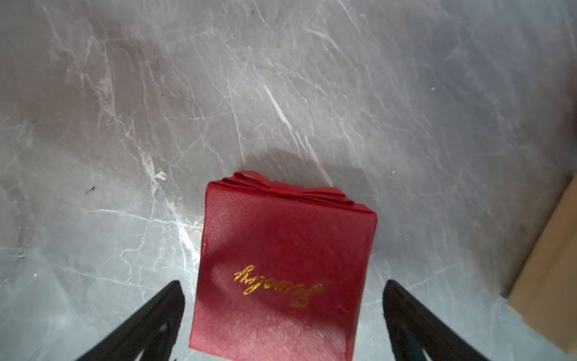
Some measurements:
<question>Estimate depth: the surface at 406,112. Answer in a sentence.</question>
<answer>Measured from the camera, the surface at 406,112 is 12.5 centimeters away.</answer>
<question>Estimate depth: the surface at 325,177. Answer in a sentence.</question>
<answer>Measured from the camera, the surface at 325,177 is 13.1 centimeters away.</answer>
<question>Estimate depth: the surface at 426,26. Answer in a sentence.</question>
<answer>Measured from the camera, the surface at 426,26 is 12.1 centimeters away.</answer>
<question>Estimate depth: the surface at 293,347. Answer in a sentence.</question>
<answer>Measured from the camera, the surface at 293,347 is 10.2 centimeters away.</answer>
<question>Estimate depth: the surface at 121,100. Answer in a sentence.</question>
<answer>Measured from the camera, the surface at 121,100 is 14.0 centimeters away.</answer>
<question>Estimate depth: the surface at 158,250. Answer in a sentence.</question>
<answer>Measured from the camera, the surface at 158,250 is 14.4 centimeters away.</answer>
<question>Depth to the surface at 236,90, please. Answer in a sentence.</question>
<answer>In camera coordinates, the surface at 236,90 has a depth of 13.3 centimeters.</answer>
